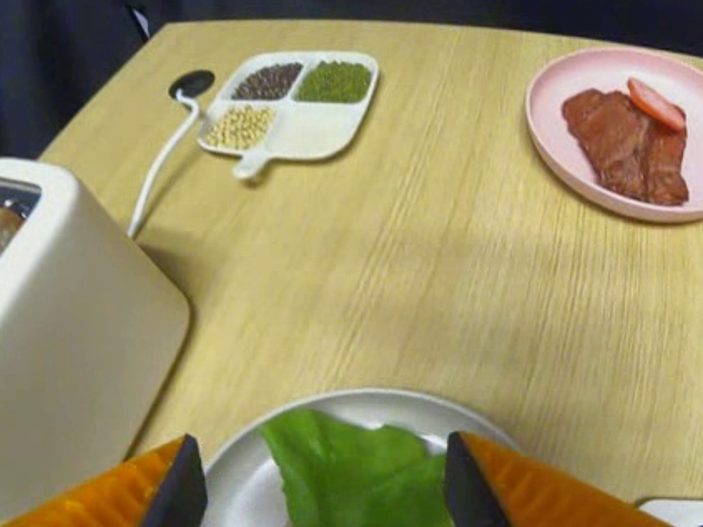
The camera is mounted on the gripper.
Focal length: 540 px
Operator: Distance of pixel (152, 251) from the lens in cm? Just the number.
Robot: 43.5
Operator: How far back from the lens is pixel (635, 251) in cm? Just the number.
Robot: 35.4
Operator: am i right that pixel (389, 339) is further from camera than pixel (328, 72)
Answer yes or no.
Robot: no
